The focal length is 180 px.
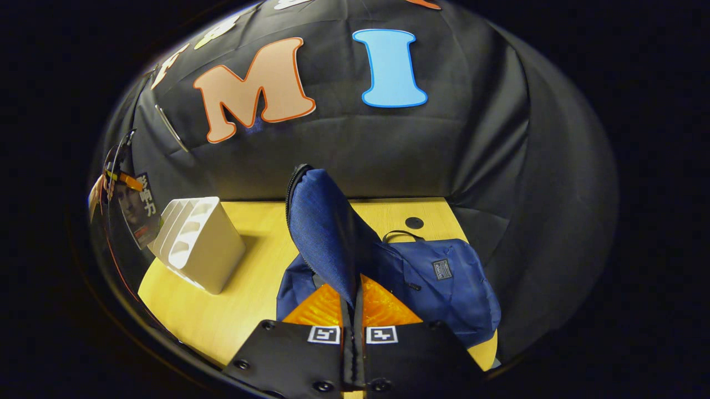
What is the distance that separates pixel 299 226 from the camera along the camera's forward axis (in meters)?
0.109

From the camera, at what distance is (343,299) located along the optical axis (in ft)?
0.326

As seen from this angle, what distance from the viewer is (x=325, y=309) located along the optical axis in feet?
0.291

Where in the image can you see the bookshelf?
[199,243]

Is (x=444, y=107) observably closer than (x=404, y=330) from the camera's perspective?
No

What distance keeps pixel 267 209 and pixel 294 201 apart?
22.04 inches

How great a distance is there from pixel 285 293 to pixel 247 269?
18.6 cm

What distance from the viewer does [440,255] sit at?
30.9 cm

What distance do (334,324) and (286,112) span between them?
0.495 meters

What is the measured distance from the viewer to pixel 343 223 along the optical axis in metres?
0.135

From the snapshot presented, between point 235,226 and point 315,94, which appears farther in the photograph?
point 235,226

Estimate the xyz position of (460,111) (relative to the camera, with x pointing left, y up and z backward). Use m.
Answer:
(-0.277, 0.281, -0.349)

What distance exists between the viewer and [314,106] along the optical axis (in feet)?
1.236

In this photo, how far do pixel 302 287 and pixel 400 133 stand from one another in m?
0.456

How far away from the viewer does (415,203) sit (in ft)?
1.824

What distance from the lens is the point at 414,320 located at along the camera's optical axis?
76 mm

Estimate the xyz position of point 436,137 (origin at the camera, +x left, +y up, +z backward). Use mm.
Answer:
(-217, 204, -412)

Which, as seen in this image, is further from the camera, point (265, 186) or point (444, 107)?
point (265, 186)

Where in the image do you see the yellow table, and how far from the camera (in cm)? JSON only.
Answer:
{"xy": [249, 300], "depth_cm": 29.7}

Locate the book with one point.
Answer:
(135, 214)

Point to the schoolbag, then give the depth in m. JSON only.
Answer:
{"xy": [444, 282], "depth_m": 0.263}
